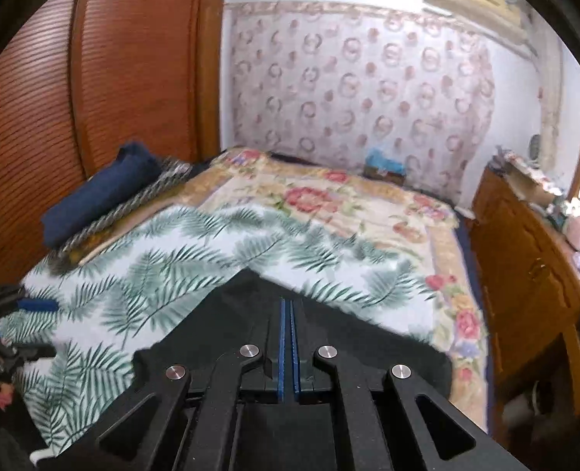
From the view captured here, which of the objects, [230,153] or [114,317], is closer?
[114,317]

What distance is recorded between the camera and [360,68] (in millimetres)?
1488

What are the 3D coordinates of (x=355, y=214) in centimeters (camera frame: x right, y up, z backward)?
(29.0, 9.3, -102.1)

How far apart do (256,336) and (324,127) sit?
205.9 centimetres

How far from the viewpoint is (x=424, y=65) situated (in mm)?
1256

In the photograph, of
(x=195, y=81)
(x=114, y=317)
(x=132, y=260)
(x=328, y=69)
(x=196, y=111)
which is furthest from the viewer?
(x=328, y=69)

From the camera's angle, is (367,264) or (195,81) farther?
(195,81)

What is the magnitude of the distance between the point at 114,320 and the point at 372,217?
1004 mm

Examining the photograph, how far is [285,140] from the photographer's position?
2.066 metres

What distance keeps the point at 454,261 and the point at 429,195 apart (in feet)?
3.562

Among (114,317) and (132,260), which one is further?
(132,260)

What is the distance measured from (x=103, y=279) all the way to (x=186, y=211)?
0.215m

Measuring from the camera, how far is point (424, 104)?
1444 millimetres

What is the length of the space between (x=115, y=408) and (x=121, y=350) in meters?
0.238

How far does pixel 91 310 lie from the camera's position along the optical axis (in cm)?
23.4

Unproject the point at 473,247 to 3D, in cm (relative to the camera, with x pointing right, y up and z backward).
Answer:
(151.2, -8.8, -152.8)

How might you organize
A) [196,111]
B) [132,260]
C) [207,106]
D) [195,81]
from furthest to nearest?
[207,106] → [196,111] → [195,81] → [132,260]

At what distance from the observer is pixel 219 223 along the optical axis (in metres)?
0.414

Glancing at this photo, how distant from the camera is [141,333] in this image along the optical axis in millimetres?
228

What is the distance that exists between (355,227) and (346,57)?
1512 millimetres

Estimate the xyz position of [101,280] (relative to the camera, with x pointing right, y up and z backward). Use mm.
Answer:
(-294, -69, -279)

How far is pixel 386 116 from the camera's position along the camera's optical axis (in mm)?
1638

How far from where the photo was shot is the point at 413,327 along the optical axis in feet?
0.852
